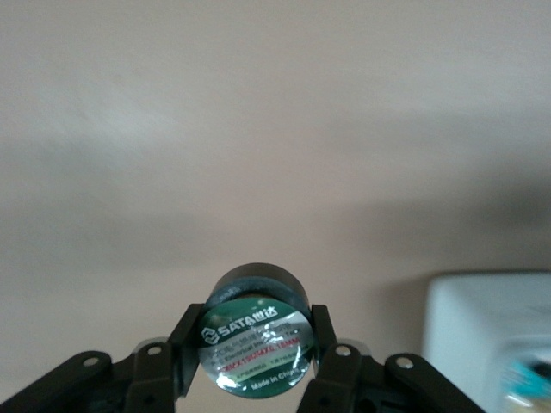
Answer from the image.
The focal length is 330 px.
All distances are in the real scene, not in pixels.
Euclidean the spot at pixel (316, 168)–the spot at pixel (255, 222) ... 3.1 in
camera-to-disc distance ... 5.3 in
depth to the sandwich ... no sandwich visible
the spot at pixel (492, 246) range from camera ... 12.7 in
